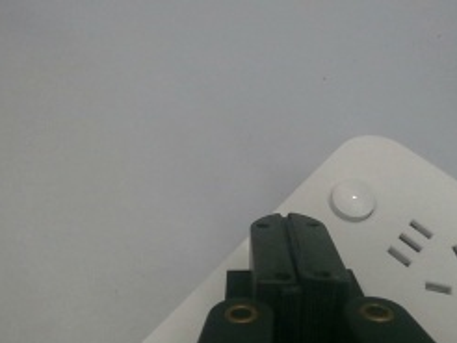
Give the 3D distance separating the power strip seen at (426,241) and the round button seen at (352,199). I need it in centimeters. The real-world distance between the power strip seen at (426,241) and the round button seen at (352,199) is approximately 2.6 cm.
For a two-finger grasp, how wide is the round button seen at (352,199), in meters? The breadth of the round button seen at (352,199) is about 0.014 m.
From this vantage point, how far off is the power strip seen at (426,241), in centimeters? The power strip seen at (426,241) lies at roughly 12.7 cm from the camera.
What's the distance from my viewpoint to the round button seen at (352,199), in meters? The distance between the lens and the round button seen at (352,199) is 0.132 m.
